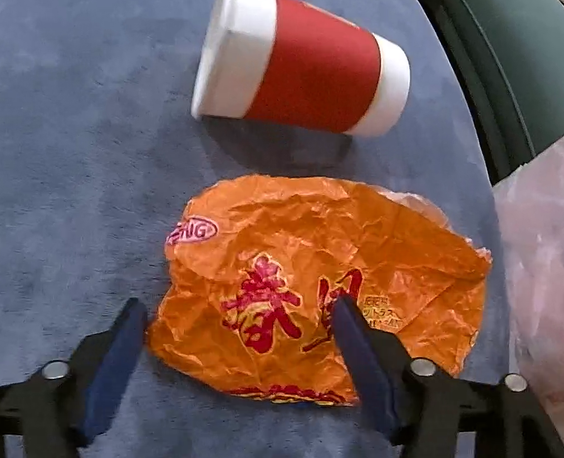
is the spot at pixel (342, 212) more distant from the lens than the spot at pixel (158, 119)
no
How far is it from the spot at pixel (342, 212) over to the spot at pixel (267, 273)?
0.036 m
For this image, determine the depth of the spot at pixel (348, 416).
0.135 m
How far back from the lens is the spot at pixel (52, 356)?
0.108 m
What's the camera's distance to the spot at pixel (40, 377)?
0.062 m
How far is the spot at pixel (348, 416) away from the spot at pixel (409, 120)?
0.167 m
